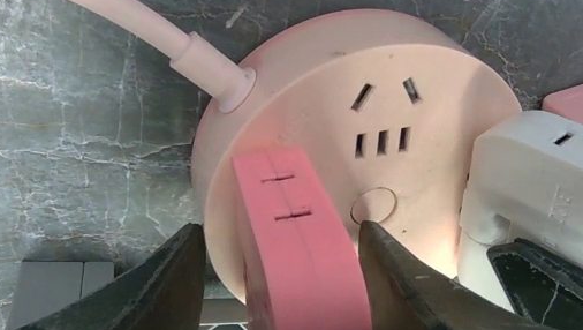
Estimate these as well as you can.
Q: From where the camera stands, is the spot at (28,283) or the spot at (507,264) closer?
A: the spot at (507,264)
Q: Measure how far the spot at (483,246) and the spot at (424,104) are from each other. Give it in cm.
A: around 4.7 cm
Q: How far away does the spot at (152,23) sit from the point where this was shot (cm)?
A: around 11.4 cm
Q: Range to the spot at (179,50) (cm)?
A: around 11.8 cm
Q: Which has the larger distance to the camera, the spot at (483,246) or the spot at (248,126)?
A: the spot at (483,246)
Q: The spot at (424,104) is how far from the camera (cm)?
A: around 12.9 cm
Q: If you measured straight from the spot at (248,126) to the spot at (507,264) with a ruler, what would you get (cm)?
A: around 7.7 cm
